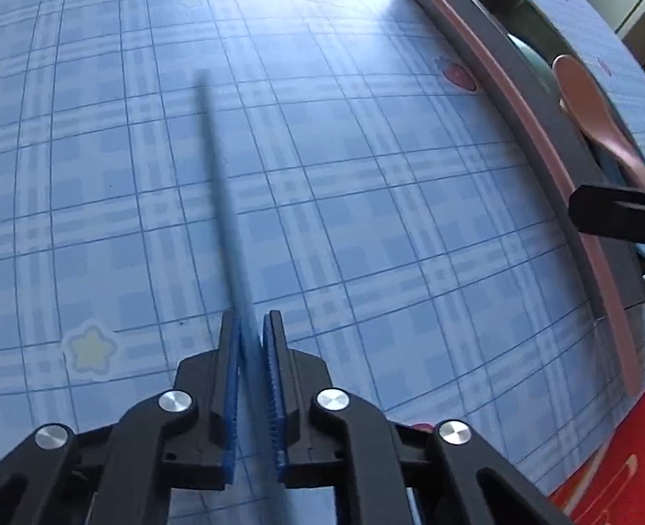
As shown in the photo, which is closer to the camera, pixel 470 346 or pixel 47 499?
pixel 47 499

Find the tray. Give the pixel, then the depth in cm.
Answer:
(492, 34), 19.5 cm

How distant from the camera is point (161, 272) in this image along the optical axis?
4.83 inches

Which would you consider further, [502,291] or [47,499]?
[502,291]

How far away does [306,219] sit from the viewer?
0.14 meters

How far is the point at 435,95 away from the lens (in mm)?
194

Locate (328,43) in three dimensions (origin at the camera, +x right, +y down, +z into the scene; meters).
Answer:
(0.007, -0.114, 0.186)

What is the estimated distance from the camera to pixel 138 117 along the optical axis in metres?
0.14

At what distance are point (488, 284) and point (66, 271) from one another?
0.17 m

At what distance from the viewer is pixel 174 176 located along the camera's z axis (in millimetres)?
135

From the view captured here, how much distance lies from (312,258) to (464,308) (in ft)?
0.22

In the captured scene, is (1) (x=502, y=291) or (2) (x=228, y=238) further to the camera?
(1) (x=502, y=291)

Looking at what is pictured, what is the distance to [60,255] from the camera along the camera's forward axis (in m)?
0.11

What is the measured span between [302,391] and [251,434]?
45 millimetres

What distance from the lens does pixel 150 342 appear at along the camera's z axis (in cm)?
11.4

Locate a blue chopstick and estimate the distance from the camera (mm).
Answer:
[217, 176], 141 mm

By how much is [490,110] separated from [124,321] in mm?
215

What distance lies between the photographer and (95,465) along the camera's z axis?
5.7 centimetres

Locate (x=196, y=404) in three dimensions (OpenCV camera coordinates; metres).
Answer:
(-0.024, 0.029, 0.073)
